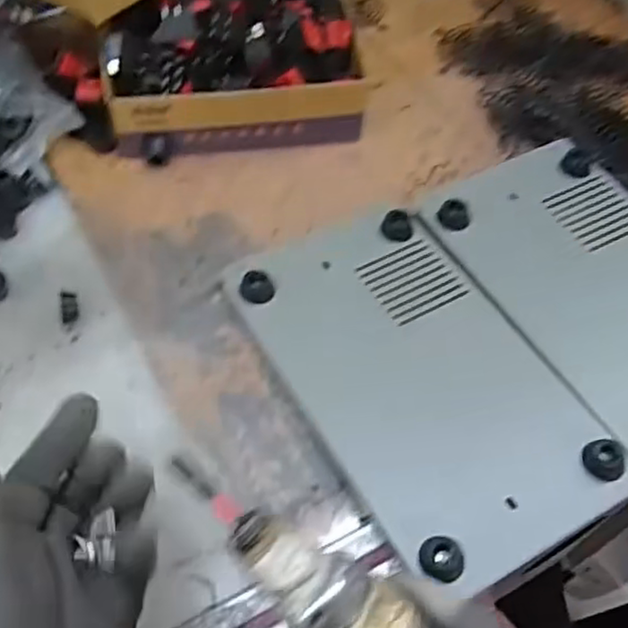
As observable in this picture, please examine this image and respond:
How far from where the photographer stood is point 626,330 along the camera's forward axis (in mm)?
468

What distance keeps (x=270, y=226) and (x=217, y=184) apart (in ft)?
0.213

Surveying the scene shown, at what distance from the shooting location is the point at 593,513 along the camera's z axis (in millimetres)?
383

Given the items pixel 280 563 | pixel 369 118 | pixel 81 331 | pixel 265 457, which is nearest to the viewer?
pixel 280 563

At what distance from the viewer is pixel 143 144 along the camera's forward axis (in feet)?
1.833

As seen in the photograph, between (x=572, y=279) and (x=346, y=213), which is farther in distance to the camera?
(x=346, y=213)

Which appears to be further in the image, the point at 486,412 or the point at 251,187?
the point at 251,187

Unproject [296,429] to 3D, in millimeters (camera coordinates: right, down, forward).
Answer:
(-12, 75, 435)

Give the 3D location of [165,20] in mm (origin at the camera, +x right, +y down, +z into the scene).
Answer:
(-120, -235, 554)

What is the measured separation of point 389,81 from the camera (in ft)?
2.075

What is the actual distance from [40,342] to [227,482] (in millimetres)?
171

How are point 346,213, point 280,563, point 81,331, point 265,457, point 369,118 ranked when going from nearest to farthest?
1. point 280,563
2. point 265,457
3. point 81,331
4. point 346,213
5. point 369,118

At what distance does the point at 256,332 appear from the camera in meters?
0.465

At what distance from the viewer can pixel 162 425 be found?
0.432 m

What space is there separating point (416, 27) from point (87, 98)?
1.087 feet

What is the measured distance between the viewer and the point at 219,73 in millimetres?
566

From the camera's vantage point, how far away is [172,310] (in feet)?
1.589

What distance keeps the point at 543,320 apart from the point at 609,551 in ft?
0.993

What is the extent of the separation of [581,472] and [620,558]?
31.1 centimetres

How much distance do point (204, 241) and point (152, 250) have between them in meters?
0.040

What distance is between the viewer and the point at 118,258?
509 millimetres

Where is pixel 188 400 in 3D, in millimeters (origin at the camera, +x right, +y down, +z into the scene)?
(-83, 58, 441)

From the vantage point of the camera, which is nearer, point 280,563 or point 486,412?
point 280,563
